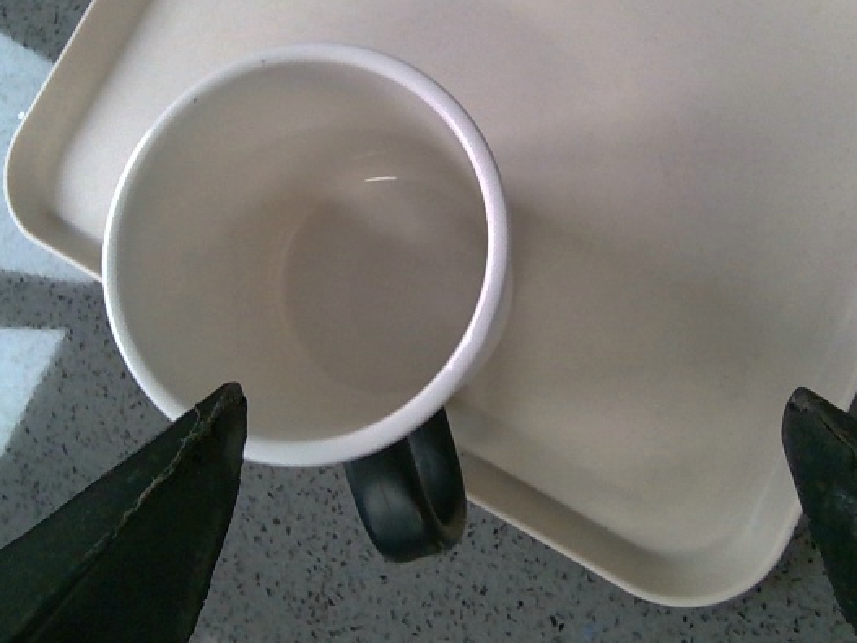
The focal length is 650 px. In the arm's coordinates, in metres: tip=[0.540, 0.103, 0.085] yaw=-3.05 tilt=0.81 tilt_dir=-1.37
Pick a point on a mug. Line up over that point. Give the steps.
Mug: at (308, 227)
Going straight down, the gripper lands at: (521, 426)
Offset right in the image ~ -0.075 m
Offset up in the image ~ 0.068 m
Image right, in the arm's axes = (cos(yaw), sin(yaw)) = (cos(-3.05), sin(-3.05)) = (-0.996, -0.091)
Image up, in the arm's axes = (-sin(yaw), cos(yaw)) = (0.091, -0.996)
Move = offset right * image right + offset up * image up = -0.075 * (-0.996, -0.091) + 0.068 * (0.091, -0.996) = (0.081, -0.061) m
Goal = tip + move = (0.540, 0.103) + (0.081, -0.061) = (0.621, 0.042) m
Length of the move = sqrt(0.081**2 + (-0.061)**2) = 0.101 m
Lined up before the move (within 0.02 m)? 0.101 >= 0.02, so no
